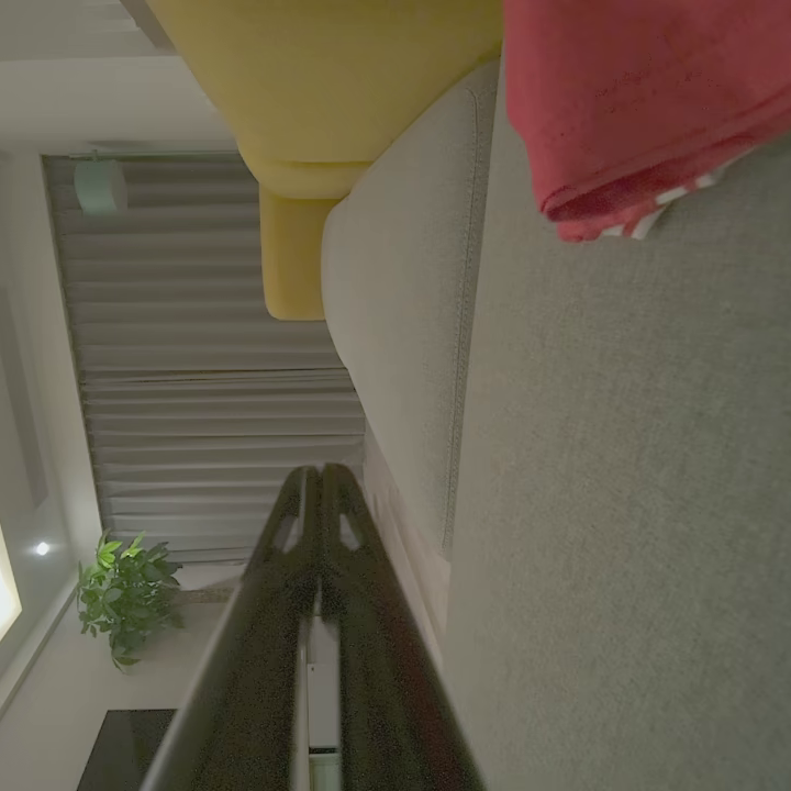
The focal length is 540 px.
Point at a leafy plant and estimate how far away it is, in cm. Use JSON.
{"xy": [125, 591], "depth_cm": 330.0}
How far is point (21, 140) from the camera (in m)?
2.68
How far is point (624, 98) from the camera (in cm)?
12.5
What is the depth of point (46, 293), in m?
3.41
